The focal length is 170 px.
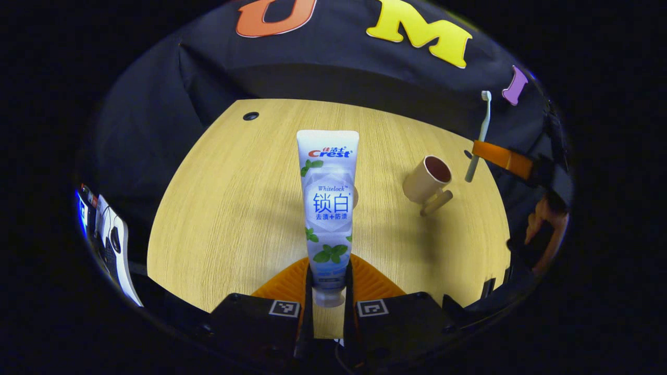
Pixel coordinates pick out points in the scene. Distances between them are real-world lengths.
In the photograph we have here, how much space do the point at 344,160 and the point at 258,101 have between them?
1.975ft

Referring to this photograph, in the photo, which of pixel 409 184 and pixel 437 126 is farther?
pixel 437 126

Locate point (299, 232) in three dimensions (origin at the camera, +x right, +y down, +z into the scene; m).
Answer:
(-0.058, 0.084, 0.273)

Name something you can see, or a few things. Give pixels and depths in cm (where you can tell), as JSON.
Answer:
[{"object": "toothpaste", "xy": [328, 203], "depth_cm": 9.8}, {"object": "toothbrush", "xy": [484, 129]}, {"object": "counter", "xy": [234, 209], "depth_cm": 27.3}, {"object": "cup", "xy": [427, 179], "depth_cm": 27.9}]

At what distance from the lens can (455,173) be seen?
426mm

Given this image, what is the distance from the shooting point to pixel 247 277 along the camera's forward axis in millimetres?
210

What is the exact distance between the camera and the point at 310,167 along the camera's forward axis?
9.4 cm

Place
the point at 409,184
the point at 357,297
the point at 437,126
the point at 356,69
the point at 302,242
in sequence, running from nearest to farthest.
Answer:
the point at 357,297 < the point at 302,242 < the point at 409,184 < the point at 356,69 < the point at 437,126

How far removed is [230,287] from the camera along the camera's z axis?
192 mm

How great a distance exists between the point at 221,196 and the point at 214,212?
41 mm

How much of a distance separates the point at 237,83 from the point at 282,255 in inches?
26.18

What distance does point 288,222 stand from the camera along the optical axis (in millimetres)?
279

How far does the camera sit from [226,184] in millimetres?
297

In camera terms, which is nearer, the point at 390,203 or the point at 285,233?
the point at 285,233

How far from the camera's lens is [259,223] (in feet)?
0.883

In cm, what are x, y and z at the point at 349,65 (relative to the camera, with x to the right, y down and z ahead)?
(5.4, -44.7, 38.0)

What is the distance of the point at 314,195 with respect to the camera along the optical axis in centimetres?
9.7

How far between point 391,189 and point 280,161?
26.1 cm
